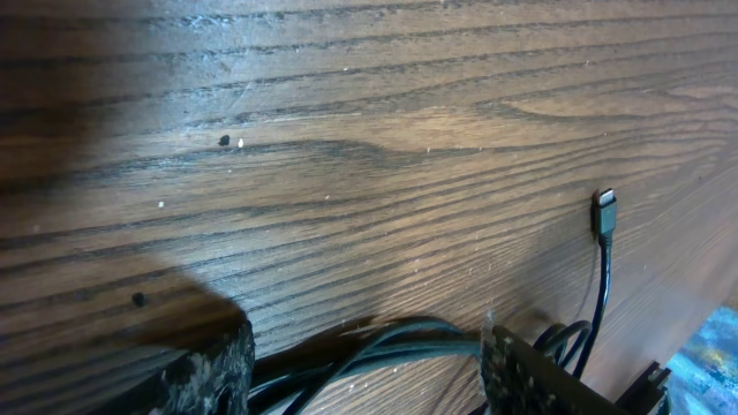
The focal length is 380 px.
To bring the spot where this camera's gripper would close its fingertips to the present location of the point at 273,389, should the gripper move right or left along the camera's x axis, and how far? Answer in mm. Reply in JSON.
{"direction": "left", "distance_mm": 27}

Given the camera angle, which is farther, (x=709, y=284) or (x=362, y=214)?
(x=709, y=284)

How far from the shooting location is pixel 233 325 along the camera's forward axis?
0.092 meters

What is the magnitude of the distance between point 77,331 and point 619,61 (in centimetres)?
20.2

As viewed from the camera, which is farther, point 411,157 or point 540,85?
point 540,85

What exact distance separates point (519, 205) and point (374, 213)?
0.243ft

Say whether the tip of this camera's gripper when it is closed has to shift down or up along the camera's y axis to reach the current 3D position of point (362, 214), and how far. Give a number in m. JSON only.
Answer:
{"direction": "up", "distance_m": 0.032}

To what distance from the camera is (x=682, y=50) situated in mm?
191

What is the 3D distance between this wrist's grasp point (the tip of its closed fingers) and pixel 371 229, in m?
0.030

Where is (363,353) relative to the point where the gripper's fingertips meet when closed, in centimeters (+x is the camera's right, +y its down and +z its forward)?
(-0.1, 1.4, 2.8)

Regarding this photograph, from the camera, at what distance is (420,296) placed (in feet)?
0.439

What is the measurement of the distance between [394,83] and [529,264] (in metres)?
0.121

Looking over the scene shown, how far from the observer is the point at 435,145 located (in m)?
0.111

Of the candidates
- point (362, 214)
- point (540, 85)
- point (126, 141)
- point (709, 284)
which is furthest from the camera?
point (709, 284)

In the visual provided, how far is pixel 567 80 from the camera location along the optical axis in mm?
139

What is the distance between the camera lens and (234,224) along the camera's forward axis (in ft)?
0.272

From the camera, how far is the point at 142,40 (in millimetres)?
62

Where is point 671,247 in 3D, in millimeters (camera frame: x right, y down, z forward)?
(268, 34, 330)

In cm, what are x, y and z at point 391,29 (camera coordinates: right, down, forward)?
(0.5, -4.2, 8.8)

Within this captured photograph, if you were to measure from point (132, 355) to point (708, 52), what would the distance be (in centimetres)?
30.3

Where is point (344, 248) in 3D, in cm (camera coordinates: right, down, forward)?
(-0.7, 1.1, 10.4)

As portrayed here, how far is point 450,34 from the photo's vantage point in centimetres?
9.9

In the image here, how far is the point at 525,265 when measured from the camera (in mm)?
174

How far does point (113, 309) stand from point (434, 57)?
94 mm

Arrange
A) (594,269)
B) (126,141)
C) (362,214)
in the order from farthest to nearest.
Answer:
(594,269) → (362,214) → (126,141)

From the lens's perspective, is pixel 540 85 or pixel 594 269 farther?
pixel 594 269

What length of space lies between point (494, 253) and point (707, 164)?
0.269 meters
